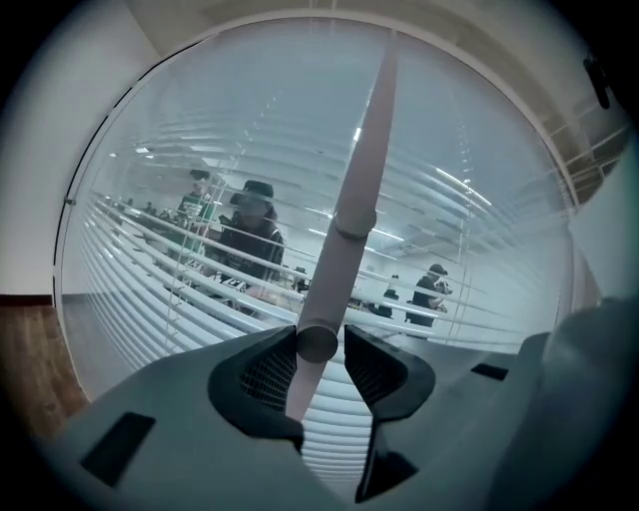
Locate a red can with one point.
not in the image
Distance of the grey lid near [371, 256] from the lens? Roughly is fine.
not in the image
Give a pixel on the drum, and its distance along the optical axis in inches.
no drum in view
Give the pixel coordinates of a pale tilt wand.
[352, 229]
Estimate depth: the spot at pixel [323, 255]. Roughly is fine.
about 4 inches
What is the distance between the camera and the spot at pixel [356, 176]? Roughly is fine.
about 4 inches
